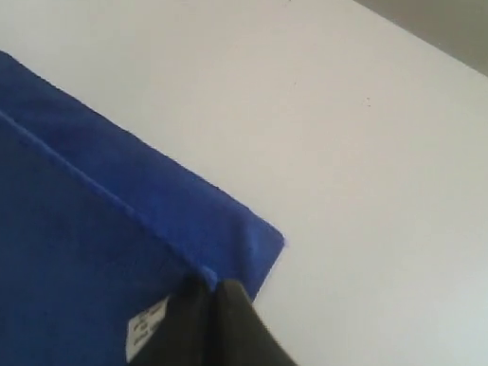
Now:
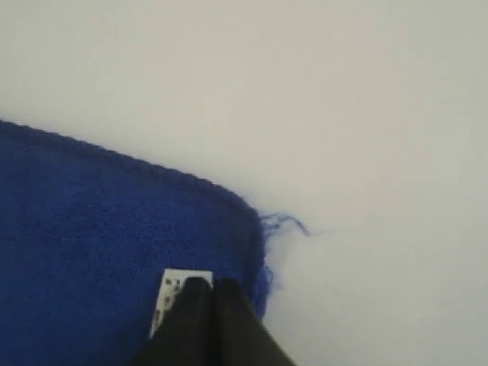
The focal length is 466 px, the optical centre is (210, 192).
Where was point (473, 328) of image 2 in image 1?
[360, 262]
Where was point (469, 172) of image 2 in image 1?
[375, 211]
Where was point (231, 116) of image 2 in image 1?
[293, 161]
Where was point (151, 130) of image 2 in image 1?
[261, 155]
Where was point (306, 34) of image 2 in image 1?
[330, 142]
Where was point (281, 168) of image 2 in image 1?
[307, 186]
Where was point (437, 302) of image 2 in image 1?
[350, 250]
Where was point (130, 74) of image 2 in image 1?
[258, 131]
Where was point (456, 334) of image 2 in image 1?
[353, 262]
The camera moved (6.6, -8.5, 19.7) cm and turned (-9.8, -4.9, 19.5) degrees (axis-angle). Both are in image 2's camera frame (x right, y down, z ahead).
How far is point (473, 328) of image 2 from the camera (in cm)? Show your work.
Match in image 1: (360, 262)
Lens distortion: small
Without the rotation = (360, 262) rotated by (9.8, 4.9, -19.5) degrees = (406, 122)
Disparity in y = 122 − 328 = -206 px
Pixels from centre = 122 − 192 = -70 px
Depth = (focal length × move down − pixels from centre × move ahead) / disparity = (466 × (-8.5) − (-70) × 19.7) / (-206) = (-3961 − (-1379)) / (-206) = -2582 / (-206) = 12.5 cm
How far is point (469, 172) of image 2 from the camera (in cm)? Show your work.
Match in image 1: (375, 211)
Lens distortion: small
Without the rotation = (375, 211) rotated by (9.8, 4.9, -19.5) degrees = (407, 65)
Disparity in y = 65 − 172 = -107 px
Pixels from centre = 65 − 192 = -127 px
Depth = (focal length × move down − pixels from centre × move ahead) / disparity = (466 × (-8.5) − (-127) × 19.7) / (-107) = (-3961 − (-2501.9)) / (-107) = -1459.1 / (-107) = 13.6 cm
